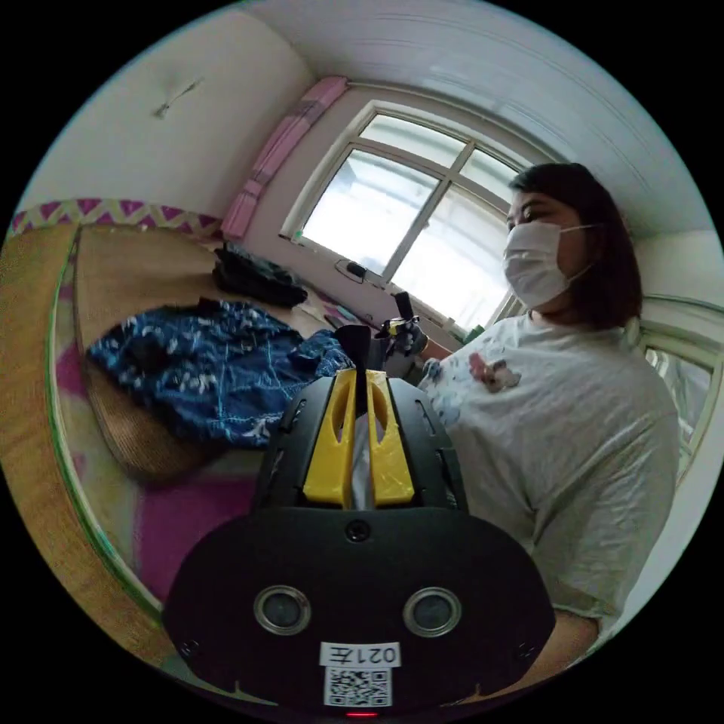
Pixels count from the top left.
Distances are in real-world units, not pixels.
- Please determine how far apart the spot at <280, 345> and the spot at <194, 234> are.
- approximately 2.19 m
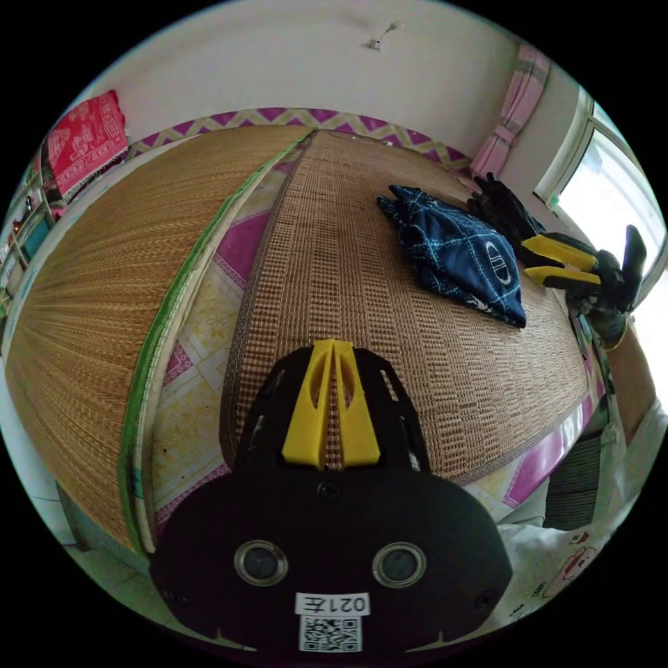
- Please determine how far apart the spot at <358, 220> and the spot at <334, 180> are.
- approximately 0.24 m
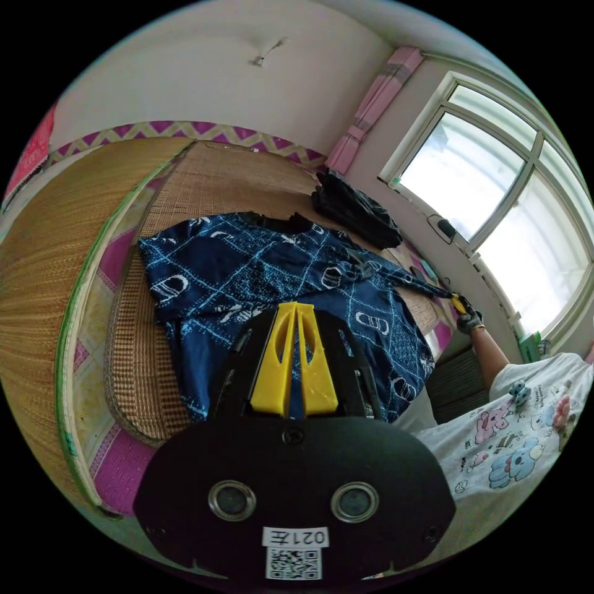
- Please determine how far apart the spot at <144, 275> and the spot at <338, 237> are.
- approximately 0.64 m
